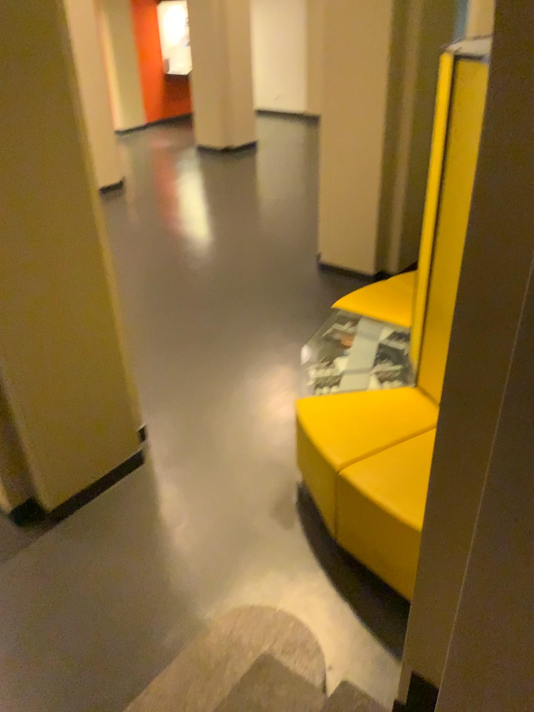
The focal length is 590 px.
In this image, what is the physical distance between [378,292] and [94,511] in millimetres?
2168

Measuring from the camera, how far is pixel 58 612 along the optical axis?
2.45 meters

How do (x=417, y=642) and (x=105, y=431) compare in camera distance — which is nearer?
(x=417, y=642)

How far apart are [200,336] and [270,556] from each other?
6.84 feet

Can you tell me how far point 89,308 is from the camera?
2.63m

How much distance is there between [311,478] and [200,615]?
0.73m

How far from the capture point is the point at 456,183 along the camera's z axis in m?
2.20

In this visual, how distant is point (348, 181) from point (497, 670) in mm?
4035

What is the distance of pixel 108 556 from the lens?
8.82ft

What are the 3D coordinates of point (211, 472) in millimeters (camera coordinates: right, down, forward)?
(-288, 660, 3145)

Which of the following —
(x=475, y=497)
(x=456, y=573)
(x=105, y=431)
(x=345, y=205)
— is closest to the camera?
(x=475, y=497)

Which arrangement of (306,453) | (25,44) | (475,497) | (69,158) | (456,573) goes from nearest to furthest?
(475,497) → (456,573) → (25,44) → (69,158) → (306,453)

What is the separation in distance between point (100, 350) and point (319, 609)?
4.85 feet

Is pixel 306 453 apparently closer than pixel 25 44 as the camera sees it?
No

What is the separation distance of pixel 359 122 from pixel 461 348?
3.82 meters

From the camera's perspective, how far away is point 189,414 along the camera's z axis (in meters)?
3.60

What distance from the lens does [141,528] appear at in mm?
2822

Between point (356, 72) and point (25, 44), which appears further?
point (356, 72)

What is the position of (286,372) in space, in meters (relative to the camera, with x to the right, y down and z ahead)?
(0.14, 0.16, 3.95)

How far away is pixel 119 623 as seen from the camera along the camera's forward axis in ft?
7.84

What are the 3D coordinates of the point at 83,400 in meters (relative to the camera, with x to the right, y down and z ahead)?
(-0.85, 0.24, 2.75)

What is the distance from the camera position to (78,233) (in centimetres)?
250

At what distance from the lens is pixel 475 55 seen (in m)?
2.14
